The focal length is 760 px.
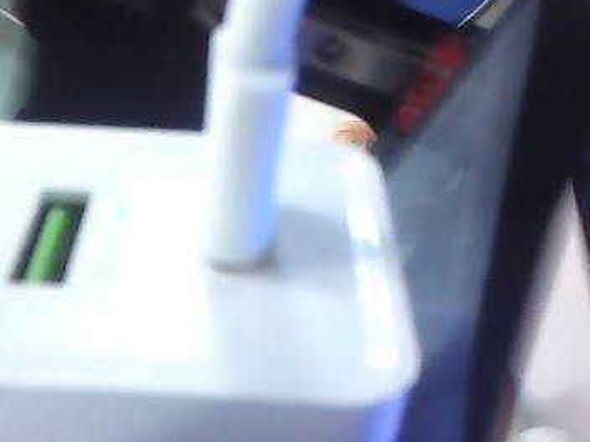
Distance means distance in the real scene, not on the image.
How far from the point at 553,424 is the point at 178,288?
0.512 meters

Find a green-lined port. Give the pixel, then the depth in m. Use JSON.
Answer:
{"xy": [49, 235], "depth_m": 0.074}

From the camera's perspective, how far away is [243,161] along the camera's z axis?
7.0 cm

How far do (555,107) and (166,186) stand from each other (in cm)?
6.8

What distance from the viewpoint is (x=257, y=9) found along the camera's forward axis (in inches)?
2.58

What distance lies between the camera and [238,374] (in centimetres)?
6.6

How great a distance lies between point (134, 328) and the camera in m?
0.068

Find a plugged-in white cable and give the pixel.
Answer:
(257, 87)

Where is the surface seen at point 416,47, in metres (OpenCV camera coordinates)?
(0.024, -0.034, 0.150)

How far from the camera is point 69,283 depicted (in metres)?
0.071

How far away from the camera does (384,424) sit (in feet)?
0.228

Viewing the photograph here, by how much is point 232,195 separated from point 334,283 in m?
0.013

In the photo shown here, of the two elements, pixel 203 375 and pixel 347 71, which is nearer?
pixel 203 375

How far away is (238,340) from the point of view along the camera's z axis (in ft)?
0.223

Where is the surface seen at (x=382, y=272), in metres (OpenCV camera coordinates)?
(0.008, 0.005, 0.075)

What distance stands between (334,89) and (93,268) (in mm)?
100

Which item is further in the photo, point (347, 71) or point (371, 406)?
point (347, 71)

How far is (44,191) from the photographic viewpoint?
7.8 centimetres

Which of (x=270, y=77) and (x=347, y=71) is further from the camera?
(x=347, y=71)
